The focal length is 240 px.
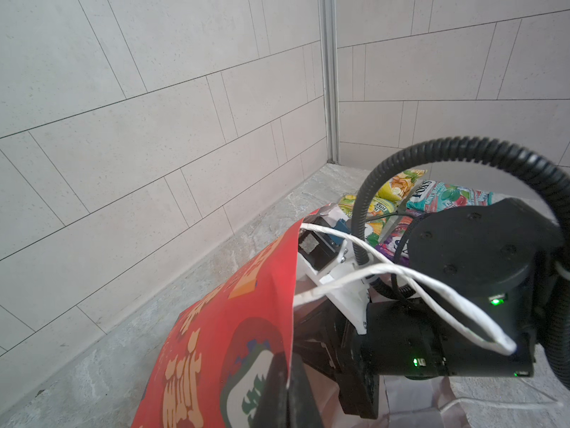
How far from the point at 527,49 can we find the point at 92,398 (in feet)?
3.163

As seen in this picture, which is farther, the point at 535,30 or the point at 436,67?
the point at 436,67

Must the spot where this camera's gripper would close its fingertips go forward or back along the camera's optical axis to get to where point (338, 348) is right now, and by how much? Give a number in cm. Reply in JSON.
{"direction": "forward", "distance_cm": 7.2}

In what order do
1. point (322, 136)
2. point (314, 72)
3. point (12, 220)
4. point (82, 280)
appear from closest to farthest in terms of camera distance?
point (12, 220), point (82, 280), point (314, 72), point (322, 136)

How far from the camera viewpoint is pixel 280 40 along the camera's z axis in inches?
24.19

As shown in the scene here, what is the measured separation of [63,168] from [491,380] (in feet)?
2.156

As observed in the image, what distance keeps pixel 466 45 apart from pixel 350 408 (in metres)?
0.696

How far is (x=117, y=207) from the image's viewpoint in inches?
17.11

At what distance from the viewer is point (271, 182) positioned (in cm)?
71.6

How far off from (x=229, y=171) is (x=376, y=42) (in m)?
0.503

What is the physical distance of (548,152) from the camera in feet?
1.743

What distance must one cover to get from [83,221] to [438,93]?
81.7 centimetres

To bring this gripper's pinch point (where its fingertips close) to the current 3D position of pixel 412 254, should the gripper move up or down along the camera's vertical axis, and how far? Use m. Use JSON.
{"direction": "up", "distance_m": 0.033}

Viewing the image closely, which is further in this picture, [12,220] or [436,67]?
[436,67]

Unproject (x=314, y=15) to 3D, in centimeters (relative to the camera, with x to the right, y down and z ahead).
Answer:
(7.9, -50.1, 67.3)

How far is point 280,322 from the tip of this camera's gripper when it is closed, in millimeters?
16

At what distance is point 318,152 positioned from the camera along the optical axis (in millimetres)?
848

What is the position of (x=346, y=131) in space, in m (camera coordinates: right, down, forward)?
(0.214, -0.264, 0.841)

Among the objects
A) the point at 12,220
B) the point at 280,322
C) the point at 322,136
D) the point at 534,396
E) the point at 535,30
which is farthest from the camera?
the point at 322,136

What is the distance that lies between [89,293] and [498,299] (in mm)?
571

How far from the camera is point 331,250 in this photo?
16.0 cm

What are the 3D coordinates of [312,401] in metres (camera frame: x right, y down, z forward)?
(0.008, 0.047, 0.062)

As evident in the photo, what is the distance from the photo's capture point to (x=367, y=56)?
2.245 feet

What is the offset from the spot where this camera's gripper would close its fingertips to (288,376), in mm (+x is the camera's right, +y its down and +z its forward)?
(2, -10, -21)

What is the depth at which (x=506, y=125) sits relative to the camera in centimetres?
55.9

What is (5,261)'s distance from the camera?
13.54 inches
